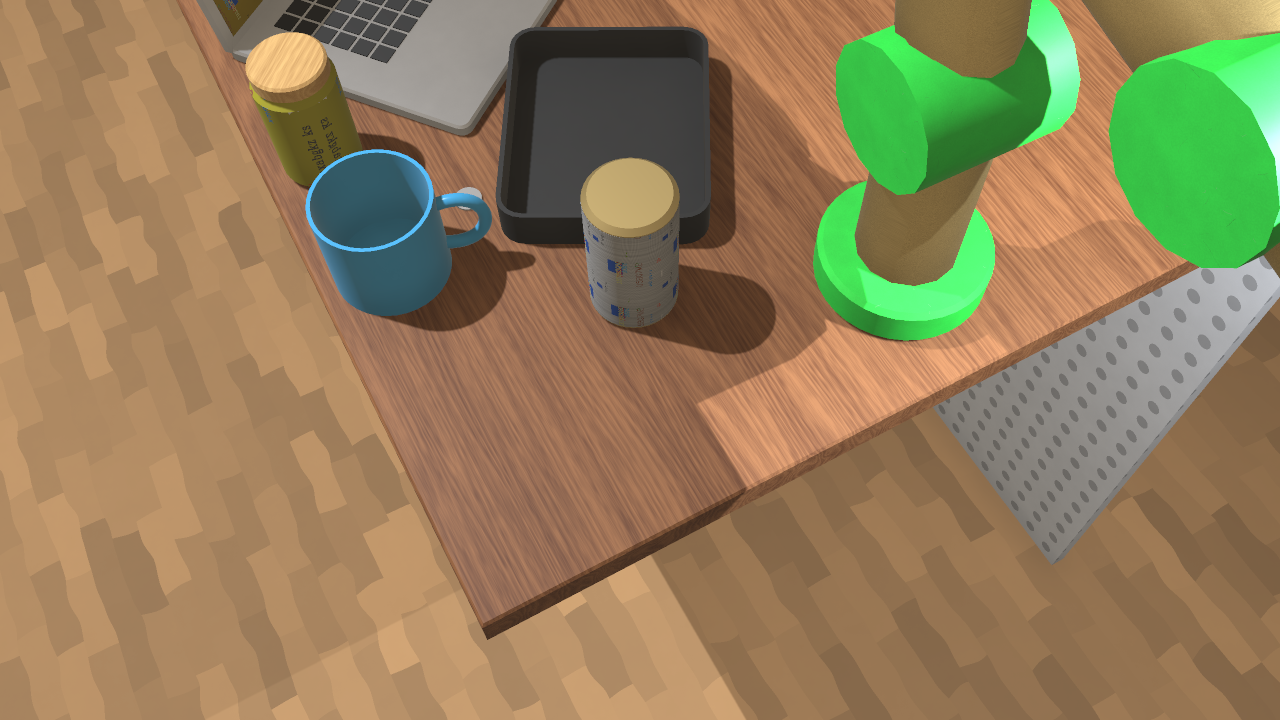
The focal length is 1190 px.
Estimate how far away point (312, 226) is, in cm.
82.7
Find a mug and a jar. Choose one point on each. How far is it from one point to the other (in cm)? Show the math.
Mug: pixel (379, 216), depth: about 92.1 cm
Jar: pixel (301, 104), depth: about 86.5 cm
Difference across the image: about 8.7 cm
Depth difference = 92.1 - 86.5 = 5.6 cm
Distance = sqrt(difference across the image^2 + depth difference^2) = sqrt(8.7^2 + 5.6^2) = 10.3 cm
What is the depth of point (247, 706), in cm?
161.0
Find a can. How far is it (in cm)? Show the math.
Position in the image: (631, 241)
Edges: (585, 243), (678, 243)
Apparent size = 678 - 585 = 93 px
Physical size: about 6.3 cm
Distance from the camera = focal length * physical size / apparent size = 1190 * 6.3 / 93 = 80.6 cm
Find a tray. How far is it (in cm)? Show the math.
Position in the image: (599, 120)
Edges: (501, 135), (709, 135)
Apparent size = 709 - 501 = 208 px
Physical size: about 16.7 cm
Distance from the camera = focal length * physical size / apparent size = 1190 * 16.7 / 208 = 95.5 cm
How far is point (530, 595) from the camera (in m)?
0.78
